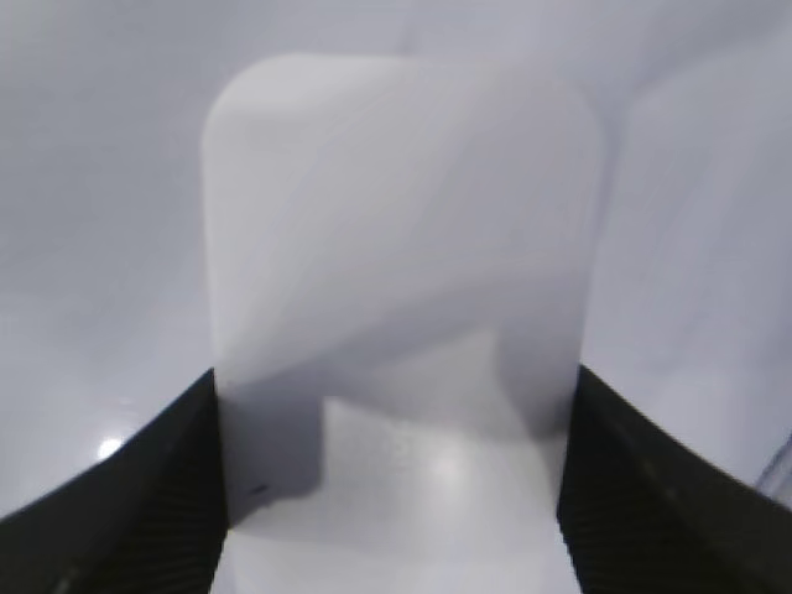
**What translation, sideways and vertical only, points the jaws at the board located at (402, 248)?**
0.1 centimetres right / 3.8 centimetres up

**At what distance from the camera does the eraser located at (404, 285) appear?**
~9.6 centimetres

**how to center the jaws on the eraser located at (404, 285)? left or right, up or down, how much**
0.2 centimetres right / 3.2 centimetres up

